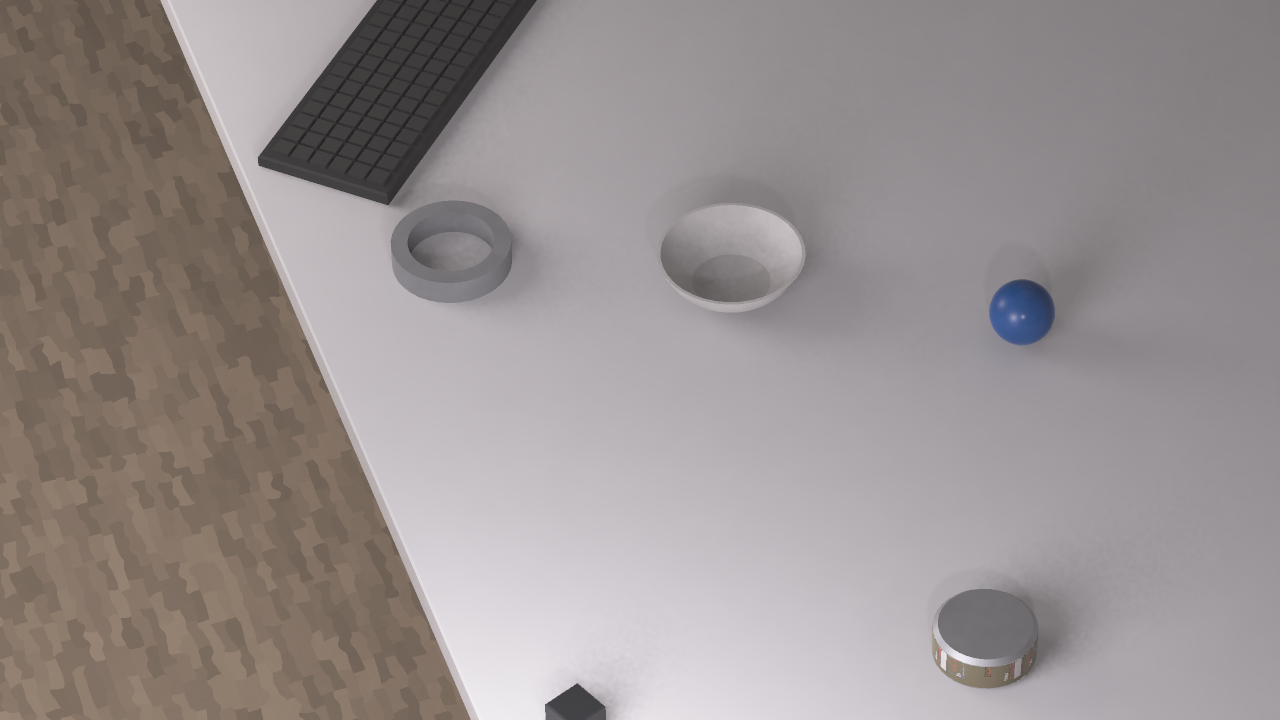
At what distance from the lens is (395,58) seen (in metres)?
4.612

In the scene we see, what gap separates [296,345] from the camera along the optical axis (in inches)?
216.91

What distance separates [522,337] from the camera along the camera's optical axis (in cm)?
437.4

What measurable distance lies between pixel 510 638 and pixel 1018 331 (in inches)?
21.07

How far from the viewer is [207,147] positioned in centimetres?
574.1

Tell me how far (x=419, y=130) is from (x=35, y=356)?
1084mm

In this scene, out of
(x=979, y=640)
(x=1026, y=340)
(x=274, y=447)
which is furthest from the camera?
(x=274, y=447)

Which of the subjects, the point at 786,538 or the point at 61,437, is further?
the point at 61,437

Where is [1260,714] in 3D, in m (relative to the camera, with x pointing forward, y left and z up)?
(4.053, -0.496, -0.283)

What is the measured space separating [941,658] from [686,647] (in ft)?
0.683

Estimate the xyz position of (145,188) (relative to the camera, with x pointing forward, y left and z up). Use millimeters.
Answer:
(5694, 555, 193)

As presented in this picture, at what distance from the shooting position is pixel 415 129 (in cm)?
454.3

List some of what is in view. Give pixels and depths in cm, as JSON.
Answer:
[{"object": "ball", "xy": [1022, 312], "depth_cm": 431.8}, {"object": "can", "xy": [984, 638], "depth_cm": 406.9}]

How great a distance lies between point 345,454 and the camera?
5390 millimetres

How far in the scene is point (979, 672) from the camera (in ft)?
13.315

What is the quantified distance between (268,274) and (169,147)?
0.244m

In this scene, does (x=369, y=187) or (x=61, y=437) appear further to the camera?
(x=61, y=437)

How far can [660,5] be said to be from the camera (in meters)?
4.686
